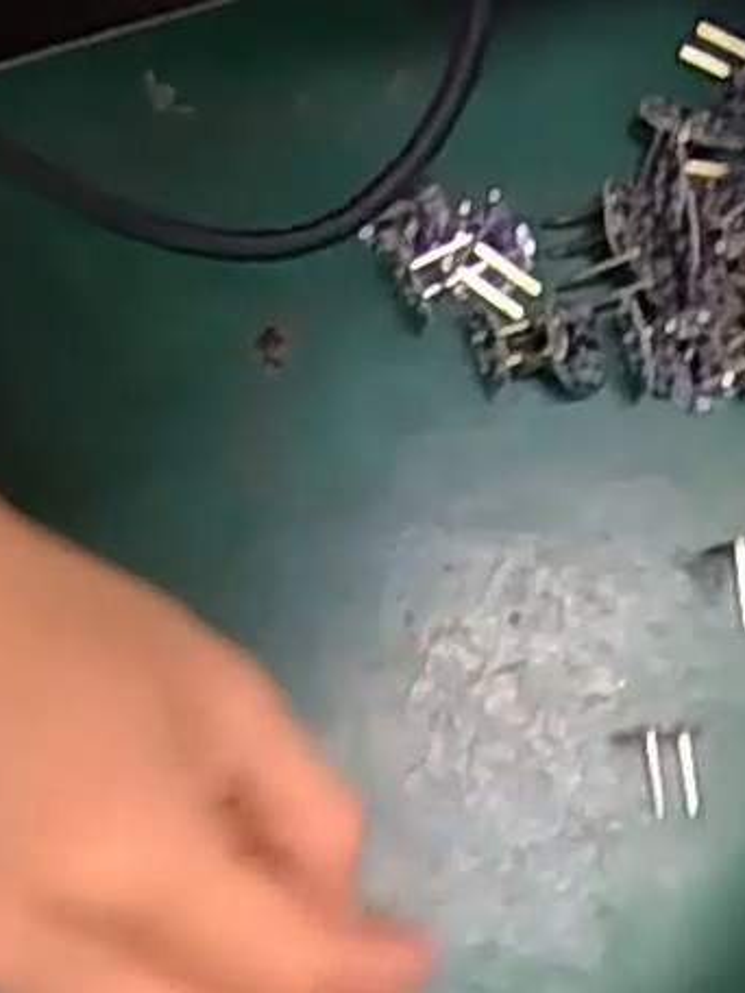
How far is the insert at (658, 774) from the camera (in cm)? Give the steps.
Opposite edges: (653, 727), (663, 819)
Real size ≈ 2.2 cm
Size in pixels = √((663 - 653)² + (819 - 727)²) = 93 px
Focal length ≈ 1530 px
Distance from the camera = focal length · real size / size in pixels = 1530 · 2.2 / 93 = 36.2 cm
